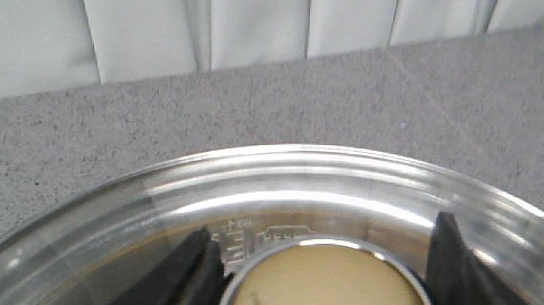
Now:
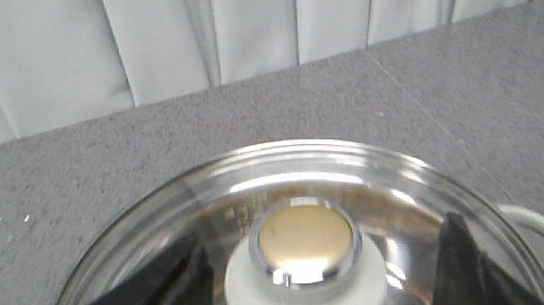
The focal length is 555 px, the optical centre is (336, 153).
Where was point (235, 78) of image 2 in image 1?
[229, 64]
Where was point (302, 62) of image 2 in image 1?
[311, 55]
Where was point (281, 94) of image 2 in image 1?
[282, 89]
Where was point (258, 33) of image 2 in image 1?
[262, 12]
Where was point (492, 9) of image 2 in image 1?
[534, 23]
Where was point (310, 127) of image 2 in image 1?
[315, 131]
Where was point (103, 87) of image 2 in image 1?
[61, 53]
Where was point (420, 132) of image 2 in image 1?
[450, 152]
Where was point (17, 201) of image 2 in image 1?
out of view
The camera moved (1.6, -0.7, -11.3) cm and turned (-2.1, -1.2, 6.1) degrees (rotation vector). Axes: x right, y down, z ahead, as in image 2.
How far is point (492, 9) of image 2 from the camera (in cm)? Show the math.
Same point in image 1: (534, 23)
Lens distortion: small
With the camera's turn undone = (534, 23) rotated by (2.1, 1.2, -6.1) degrees = (533, -21)
Disparity in x = 533 − 492 = 41 px
Pixels from centre = 533 − 336 = 197 px
Depth = (focal length × move right − pixels from centre × move ahead) / disparity = (555 × 1.6 − 197 × (-11.3)) / 41 = (888 − (-2226.1)) / 41 = 3114.1 / 41 = 76.0 cm
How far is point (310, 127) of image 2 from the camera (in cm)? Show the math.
Same point in image 1: (315, 131)
Lens distortion: small
With the camera's turn undone = (315, 131) rotated by (2.1, 1.2, -6.1) degrees = (323, 112)
Disparity in y = 112 − 127 = -15 px
Pixels from centre = 112 − 153 = -41 px
Depth = (focal length × move down − pixels from centre × move ahead) / disparity = (555 × (-0.7) − (-41) × (-11.3)) / (-15) = (-388.5 − 463.3) / (-15) = -851.8 / (-15) = 56.8 cm
